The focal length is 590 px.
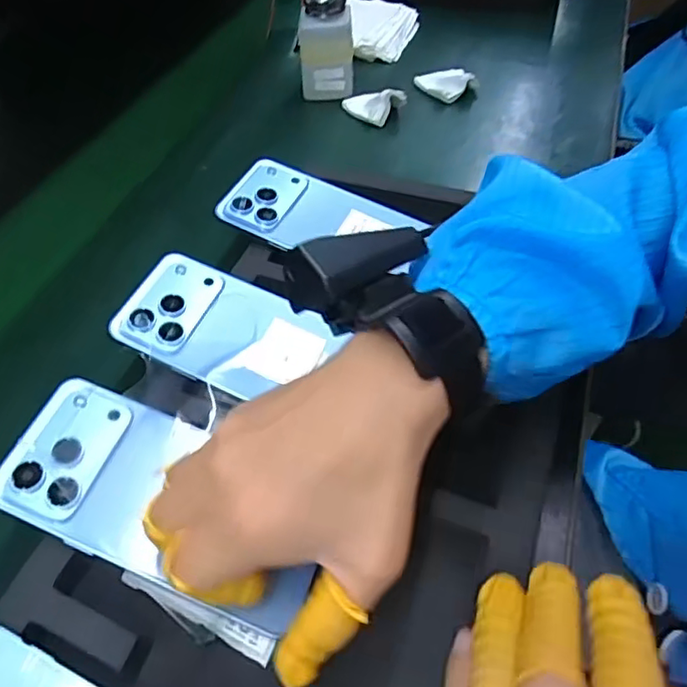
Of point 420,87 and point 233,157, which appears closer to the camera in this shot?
point 233,157

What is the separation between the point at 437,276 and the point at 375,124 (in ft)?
1.072

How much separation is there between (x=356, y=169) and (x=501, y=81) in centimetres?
22.3

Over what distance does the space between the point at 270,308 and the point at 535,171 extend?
171 mm

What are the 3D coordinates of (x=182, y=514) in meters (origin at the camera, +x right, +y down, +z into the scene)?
(-0.067, 0.068, 0.244)

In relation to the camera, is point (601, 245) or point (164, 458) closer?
point (601, 245)

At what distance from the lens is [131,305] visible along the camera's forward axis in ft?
1.157

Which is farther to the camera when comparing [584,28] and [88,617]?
[584,28]

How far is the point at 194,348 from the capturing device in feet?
1.137

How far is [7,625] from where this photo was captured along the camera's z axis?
265 millimetres

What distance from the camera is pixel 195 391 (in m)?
0.339

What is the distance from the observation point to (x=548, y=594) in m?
0.242

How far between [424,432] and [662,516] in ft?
1.045

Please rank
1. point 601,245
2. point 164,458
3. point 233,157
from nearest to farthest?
point 601,245 < point 164,458 < point 233,157

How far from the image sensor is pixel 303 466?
23.5 cm

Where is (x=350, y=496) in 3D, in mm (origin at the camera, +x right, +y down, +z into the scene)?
(2, 58, 237)

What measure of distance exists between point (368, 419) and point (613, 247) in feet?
0.425

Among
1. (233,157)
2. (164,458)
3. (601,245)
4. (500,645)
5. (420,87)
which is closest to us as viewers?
(500,645)

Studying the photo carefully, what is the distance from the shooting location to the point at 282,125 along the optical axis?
584 millimetres

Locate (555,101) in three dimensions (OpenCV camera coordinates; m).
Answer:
(0.201, -0.234, 0.569)

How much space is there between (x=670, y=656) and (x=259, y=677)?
0.689 feet

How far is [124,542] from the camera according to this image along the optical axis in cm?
28.5

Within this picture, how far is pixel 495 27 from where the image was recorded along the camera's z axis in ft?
2.198
